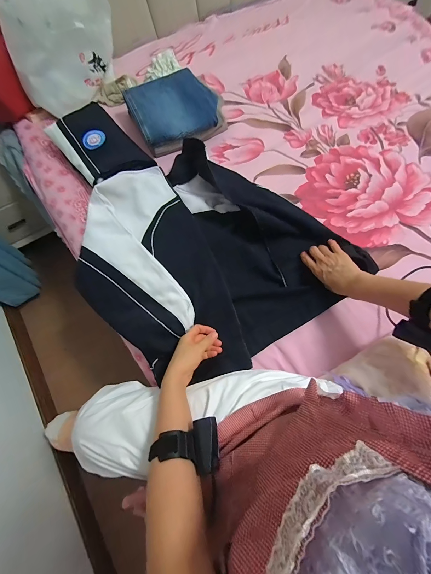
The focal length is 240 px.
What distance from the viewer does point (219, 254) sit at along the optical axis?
60.8cm

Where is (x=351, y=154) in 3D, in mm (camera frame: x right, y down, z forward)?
(447, -434, 788)

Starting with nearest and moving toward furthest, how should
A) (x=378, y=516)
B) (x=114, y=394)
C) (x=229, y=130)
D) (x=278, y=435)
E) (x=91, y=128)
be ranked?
1. (x=378, y=516)
2. (x=278, y=435)
3. (x=114, y=394)
4. (x=91, y=128)
5. (x=229, y=130)

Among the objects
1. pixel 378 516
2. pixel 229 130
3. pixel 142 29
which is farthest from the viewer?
pixel 142 29

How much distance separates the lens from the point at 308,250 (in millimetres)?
598

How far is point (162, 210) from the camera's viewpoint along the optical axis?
2.252ft

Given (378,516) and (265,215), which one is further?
(265,215)

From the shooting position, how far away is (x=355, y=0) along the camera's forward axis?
1105 mm

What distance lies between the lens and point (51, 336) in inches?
43.65

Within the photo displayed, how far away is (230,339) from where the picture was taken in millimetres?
557

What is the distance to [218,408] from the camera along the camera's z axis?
1.348 feet

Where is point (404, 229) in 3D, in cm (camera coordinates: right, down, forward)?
(53.3, -16.3, 67.4)

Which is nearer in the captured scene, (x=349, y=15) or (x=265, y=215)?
(x=265, y=215)

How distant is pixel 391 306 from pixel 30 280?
1315mm

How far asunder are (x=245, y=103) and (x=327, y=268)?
74.3 centimetres

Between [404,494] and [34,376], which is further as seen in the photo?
[34,376]

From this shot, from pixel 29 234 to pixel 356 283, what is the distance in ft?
4.242

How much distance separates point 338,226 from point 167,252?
485 millimetres

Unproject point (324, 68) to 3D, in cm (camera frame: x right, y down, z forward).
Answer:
(44.1, -88.6, 96.9)

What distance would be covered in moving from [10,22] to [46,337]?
1063mm

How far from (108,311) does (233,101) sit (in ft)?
2.867

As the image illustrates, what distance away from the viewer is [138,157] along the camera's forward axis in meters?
0.735

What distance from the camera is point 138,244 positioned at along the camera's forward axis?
0.639m
